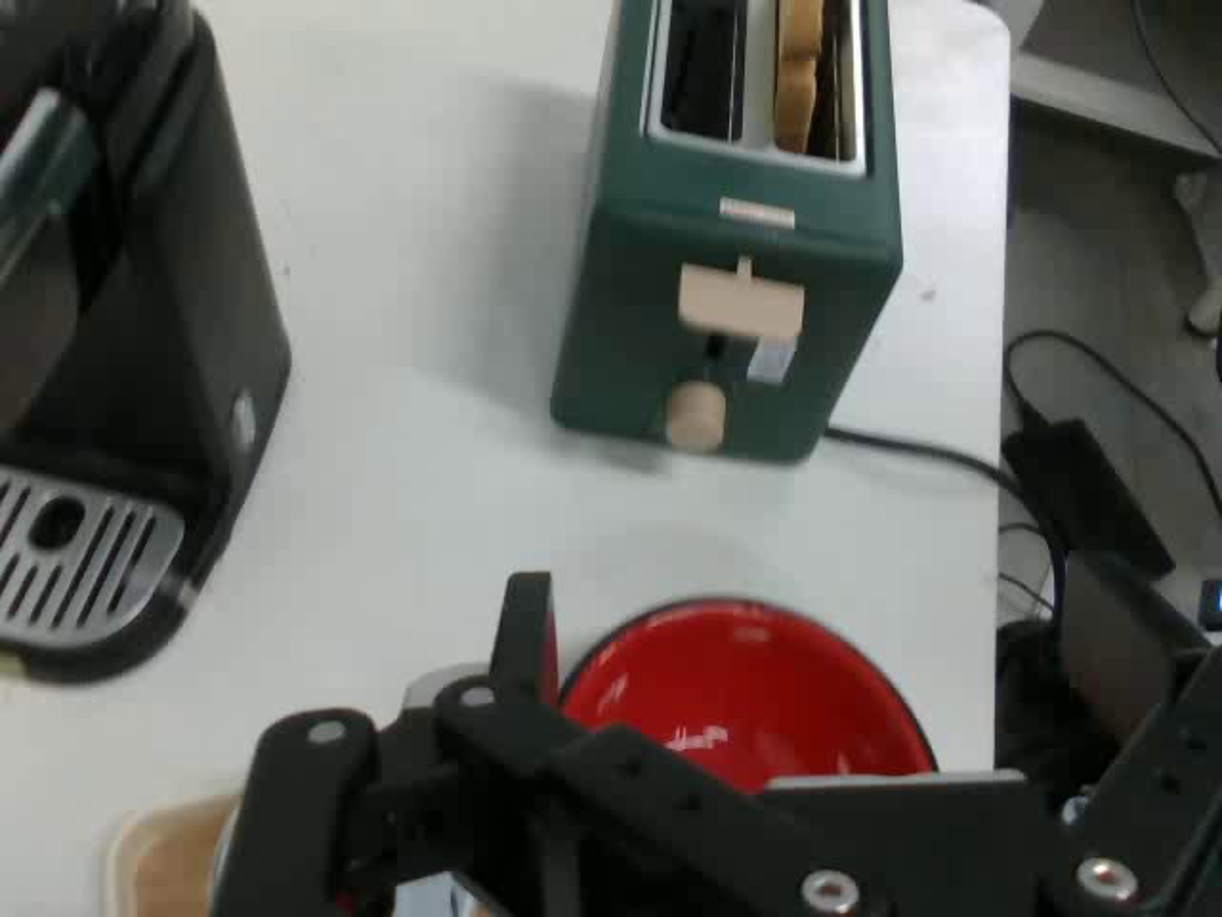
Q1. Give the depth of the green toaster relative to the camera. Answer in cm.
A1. about 45.0 cm

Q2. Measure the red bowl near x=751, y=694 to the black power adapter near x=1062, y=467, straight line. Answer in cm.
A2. about 92.8 cm

